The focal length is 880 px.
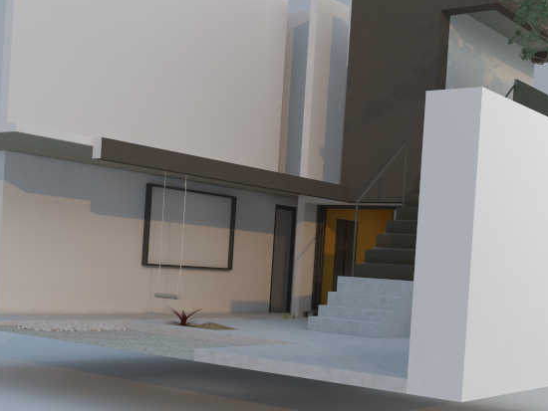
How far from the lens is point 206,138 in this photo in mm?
15114

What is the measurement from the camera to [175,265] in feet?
47.3

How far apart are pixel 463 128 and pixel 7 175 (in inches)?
297

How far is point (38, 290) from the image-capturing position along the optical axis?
41.4 ft

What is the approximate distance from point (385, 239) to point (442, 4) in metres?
4.06

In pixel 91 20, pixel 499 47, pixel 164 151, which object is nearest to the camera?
pixel 164 151

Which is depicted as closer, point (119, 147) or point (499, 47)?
point (119, 147)

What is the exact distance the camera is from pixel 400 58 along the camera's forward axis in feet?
47.3

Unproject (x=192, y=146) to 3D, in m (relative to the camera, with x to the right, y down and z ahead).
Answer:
(-1.32, -0.96, 14.86)

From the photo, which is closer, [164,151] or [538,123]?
[538,123]

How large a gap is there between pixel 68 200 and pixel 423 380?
7720mm

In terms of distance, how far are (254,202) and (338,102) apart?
2468mm

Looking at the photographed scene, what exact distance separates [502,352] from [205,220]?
8752 millimetres

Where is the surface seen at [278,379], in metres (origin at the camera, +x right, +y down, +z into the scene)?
(0.06, 2.41, 12.07)

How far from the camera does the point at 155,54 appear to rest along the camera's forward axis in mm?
14273

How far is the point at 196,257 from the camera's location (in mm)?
14903

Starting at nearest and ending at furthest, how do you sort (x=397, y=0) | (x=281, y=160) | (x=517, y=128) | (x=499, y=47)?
(x=517, y=128) < (x=397, y=0) < (x=499, y=47) < (x=281, y=160)

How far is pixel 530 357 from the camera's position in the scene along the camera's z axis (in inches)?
288

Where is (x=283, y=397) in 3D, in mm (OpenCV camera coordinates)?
(107, 2298, 10421)

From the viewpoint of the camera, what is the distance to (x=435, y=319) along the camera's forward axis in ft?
21.6

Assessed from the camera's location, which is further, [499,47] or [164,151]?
[499,47]

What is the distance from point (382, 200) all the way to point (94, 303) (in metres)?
4.81

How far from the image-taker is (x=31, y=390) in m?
10.0
